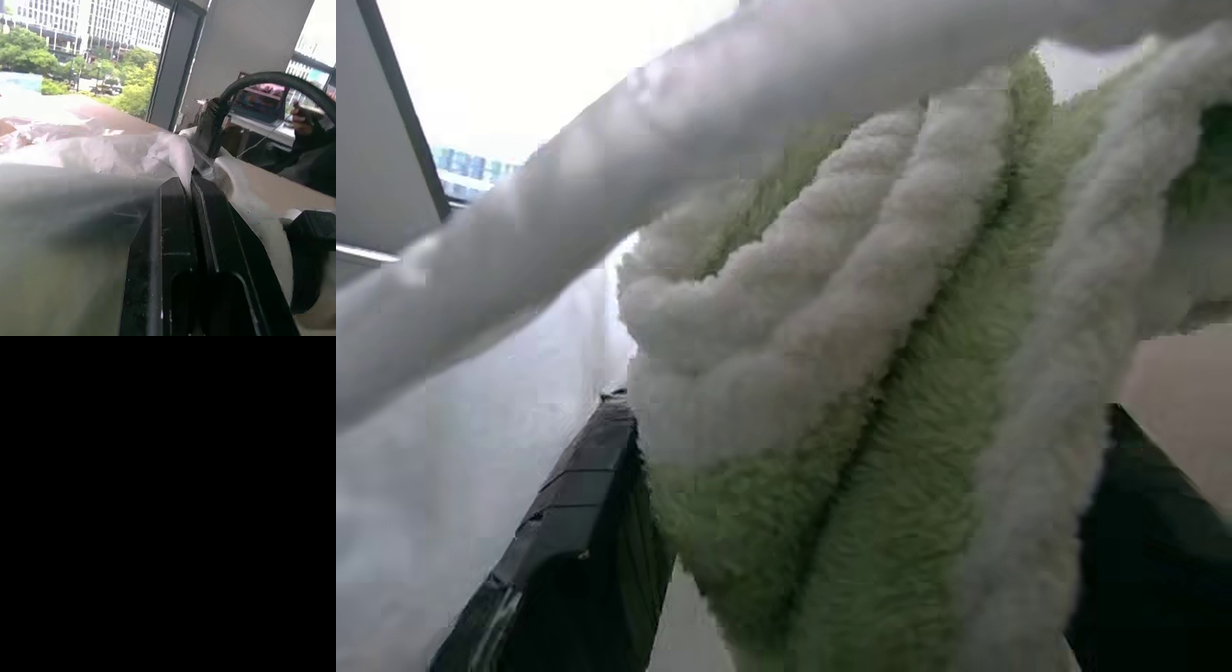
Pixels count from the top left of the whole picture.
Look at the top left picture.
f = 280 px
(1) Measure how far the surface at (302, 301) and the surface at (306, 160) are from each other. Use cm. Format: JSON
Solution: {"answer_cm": 88.0}
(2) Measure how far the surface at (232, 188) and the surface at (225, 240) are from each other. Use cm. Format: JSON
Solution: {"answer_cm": 4.2}
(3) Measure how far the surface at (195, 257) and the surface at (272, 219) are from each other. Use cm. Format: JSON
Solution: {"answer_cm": 5.6}
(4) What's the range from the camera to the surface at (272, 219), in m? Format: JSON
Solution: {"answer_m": 0.106}
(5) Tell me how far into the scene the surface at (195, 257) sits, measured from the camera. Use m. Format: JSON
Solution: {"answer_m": 0.061}
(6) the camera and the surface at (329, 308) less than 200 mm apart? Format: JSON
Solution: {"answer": true}
